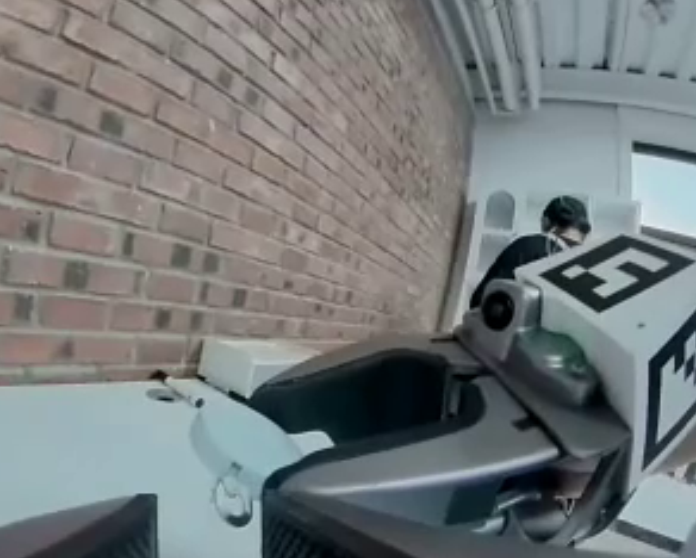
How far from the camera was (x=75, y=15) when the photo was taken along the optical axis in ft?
1.140

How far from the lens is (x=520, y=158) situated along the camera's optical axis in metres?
2.752

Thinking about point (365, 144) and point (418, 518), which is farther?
point (365, 144)

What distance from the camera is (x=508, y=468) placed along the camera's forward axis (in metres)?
0.112

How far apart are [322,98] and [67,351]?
85.3cm

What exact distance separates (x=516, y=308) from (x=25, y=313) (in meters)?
0.516

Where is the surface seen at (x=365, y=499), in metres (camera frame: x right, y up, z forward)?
(0.009, -0.065, 0.100)

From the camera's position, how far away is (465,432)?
0.125 metres

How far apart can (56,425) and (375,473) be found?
14.90 inches

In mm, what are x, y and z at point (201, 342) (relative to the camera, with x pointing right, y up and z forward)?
(-280, -123, 653)

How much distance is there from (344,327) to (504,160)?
86.62 inches

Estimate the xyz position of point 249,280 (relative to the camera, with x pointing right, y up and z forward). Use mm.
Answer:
(-208, 0, 758)

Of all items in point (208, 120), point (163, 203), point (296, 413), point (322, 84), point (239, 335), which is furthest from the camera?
point (322, 84)

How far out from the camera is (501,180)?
2.781 meters

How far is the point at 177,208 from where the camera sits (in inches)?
22.06

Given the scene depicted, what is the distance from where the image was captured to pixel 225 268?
2.256 feet

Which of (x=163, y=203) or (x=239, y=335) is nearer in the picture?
(x=163, y=203)

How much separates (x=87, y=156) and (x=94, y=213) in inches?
3.29

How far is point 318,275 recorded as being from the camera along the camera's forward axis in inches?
40.53

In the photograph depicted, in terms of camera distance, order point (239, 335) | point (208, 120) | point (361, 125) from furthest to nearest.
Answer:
point (361, 125) > point (239, 335) > point (208, 120)

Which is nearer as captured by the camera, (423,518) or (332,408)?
(423,518)

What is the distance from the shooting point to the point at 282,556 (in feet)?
0.273

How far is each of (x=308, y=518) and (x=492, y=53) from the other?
2.777 m
